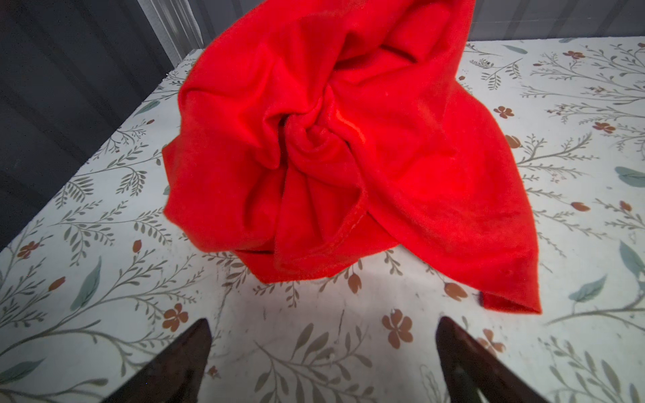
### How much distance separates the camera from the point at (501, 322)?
Approximately 12.0 cm

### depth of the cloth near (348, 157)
Approximately 10.7 cm

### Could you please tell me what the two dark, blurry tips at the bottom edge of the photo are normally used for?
Gripping and picking things up

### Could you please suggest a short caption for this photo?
A bunched-up piece of bright red fabric.

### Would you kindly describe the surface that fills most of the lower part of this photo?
It is a whitish surface printed with leaves, stems and small brown flowers.

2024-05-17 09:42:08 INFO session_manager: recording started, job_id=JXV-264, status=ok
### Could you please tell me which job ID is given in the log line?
The job ID in the log line is JXV-264.

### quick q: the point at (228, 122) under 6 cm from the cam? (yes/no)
No

